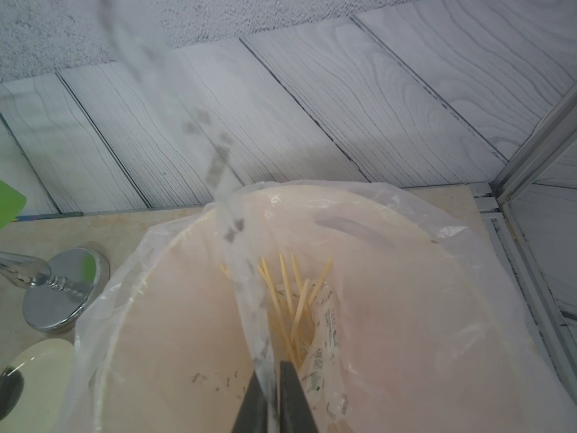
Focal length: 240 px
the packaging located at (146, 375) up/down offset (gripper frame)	Down: 1.8 inches.
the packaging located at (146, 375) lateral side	Left.
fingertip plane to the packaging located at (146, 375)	1.1 inches.
